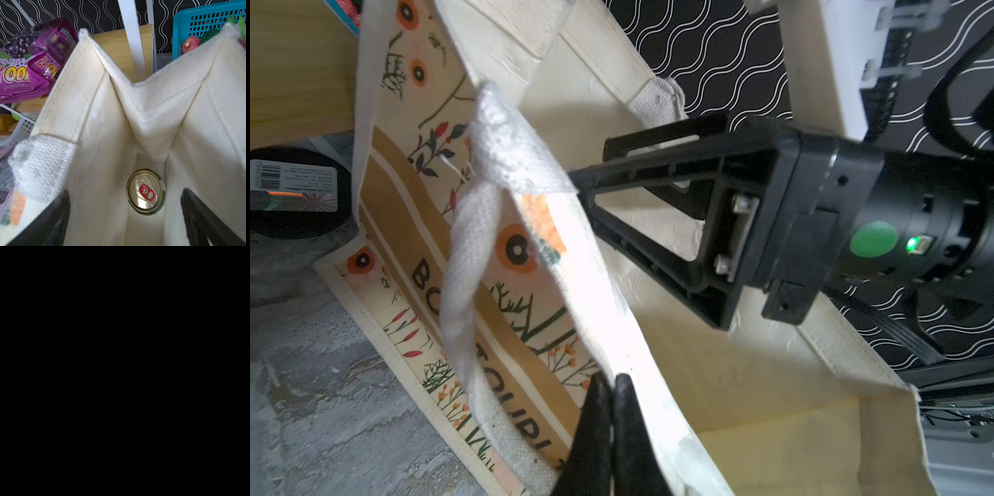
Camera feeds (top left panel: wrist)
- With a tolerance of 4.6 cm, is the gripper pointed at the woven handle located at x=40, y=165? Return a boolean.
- False
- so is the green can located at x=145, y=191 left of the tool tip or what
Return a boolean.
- False
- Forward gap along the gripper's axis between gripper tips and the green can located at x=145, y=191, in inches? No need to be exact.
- 3 in
